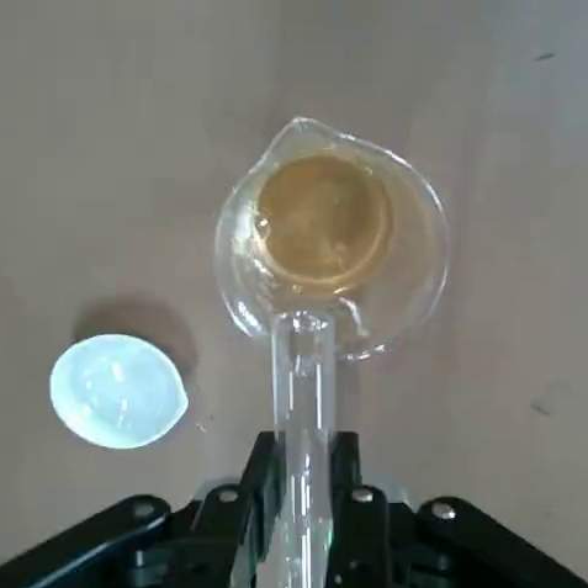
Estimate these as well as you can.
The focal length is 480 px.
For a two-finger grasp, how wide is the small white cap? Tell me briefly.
A grasp on the small white cap requires a jaw opening of about 6.7 cm.
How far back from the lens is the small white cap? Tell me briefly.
The camera sees the small white cap at a depth of 25.1 cm.
